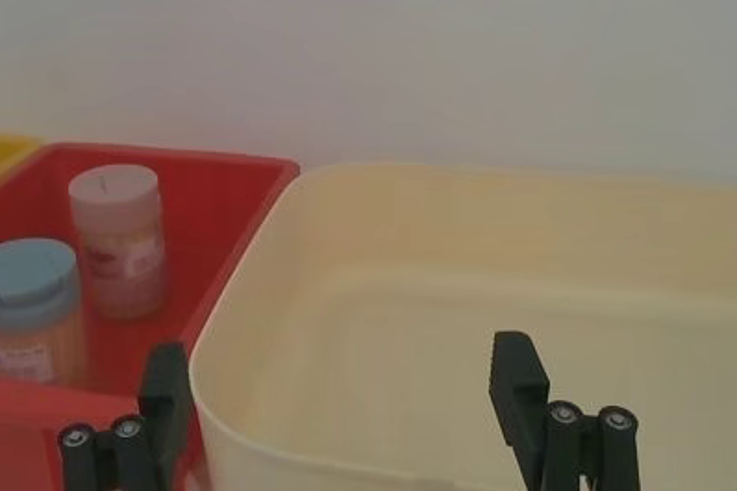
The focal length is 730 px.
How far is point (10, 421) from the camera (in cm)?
26.8
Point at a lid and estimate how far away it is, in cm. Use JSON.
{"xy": [19, 286], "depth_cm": 31.1}
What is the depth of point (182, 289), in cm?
45.4
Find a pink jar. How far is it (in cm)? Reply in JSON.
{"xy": [117, 195], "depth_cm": 39.4}
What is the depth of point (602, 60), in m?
0.476
